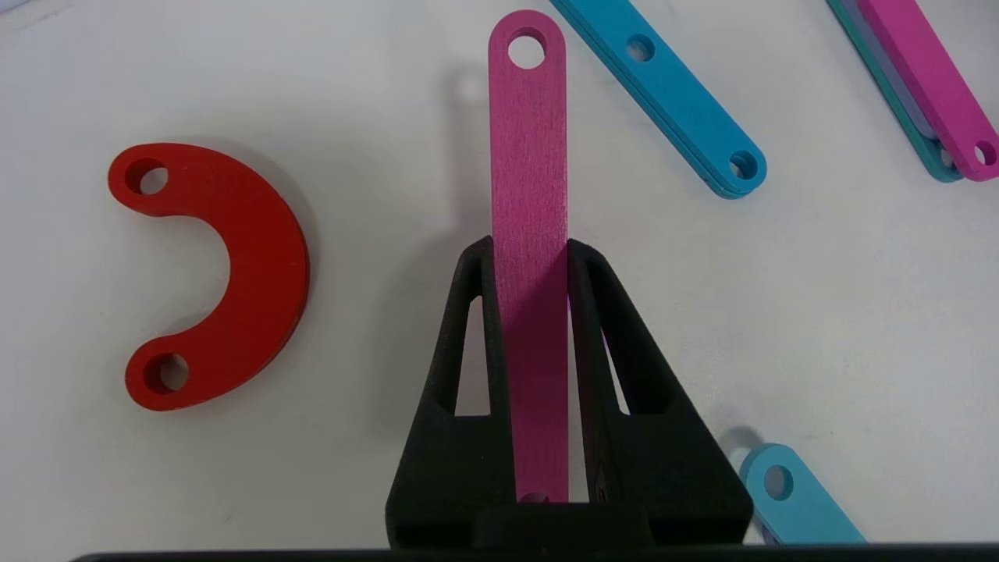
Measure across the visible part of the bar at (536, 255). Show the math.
True size: about 1.7 cm
Opposite edges: (493, 256), (566, 255)
Apparent size = sqrt((566 - 493)^2 + (256 - 255)^2) = 73 px
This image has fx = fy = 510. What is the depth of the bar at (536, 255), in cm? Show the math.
Depth = focal length * true size / apparent size = 510 * 1.7 / 73 = 11.9 cm
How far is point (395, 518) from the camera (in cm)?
6.5
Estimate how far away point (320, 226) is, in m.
0.142
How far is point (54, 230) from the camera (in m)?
0.130
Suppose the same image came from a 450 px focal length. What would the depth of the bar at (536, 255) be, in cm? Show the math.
Depth = focal length * true size / apparent size = 450 * 1.7 / 73 = 10.5 cm
